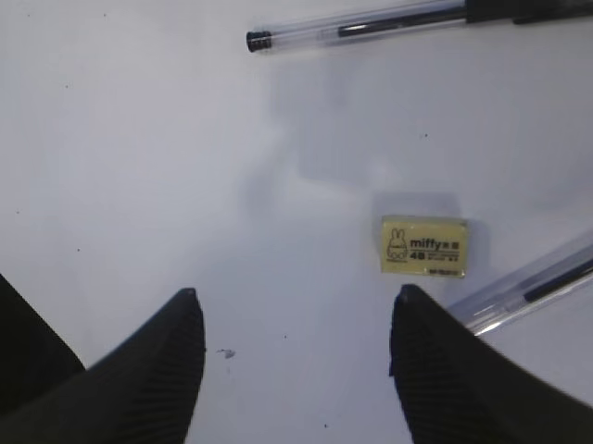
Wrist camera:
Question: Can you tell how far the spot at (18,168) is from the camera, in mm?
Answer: 237 mm

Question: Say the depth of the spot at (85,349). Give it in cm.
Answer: 24.8 cm

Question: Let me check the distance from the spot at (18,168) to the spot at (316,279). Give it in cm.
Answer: 16.5 cm

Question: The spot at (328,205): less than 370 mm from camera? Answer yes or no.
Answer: Yes

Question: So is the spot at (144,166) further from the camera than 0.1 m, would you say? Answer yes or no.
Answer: Yes

